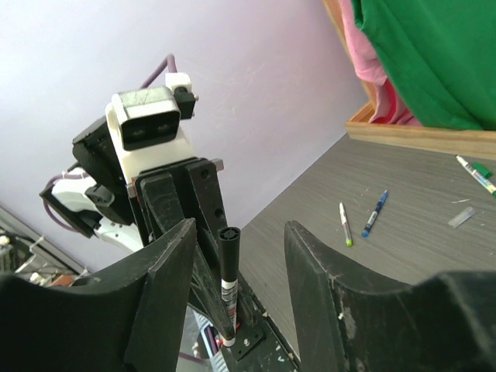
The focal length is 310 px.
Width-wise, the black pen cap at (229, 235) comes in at 1.1 centimetres.
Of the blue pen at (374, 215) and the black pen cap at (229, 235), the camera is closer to the black pen cap.
